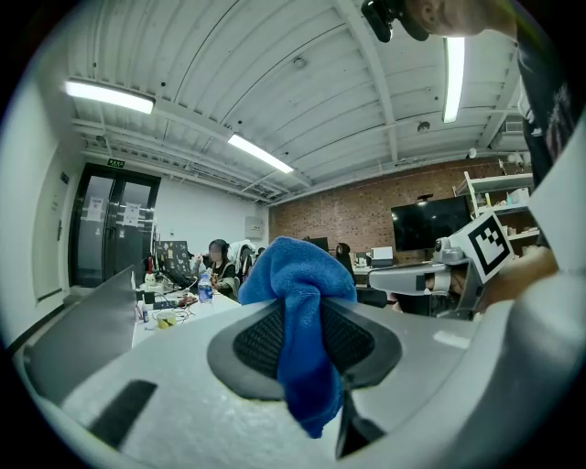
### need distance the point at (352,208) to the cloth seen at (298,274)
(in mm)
about 2990 millimeters

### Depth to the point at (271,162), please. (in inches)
about 81.3 inches

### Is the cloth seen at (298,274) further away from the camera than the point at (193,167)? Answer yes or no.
no

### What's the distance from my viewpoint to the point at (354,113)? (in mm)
about 1485 millimeters

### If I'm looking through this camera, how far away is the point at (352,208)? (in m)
about 2.797 meters

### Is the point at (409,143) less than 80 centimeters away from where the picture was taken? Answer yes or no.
no

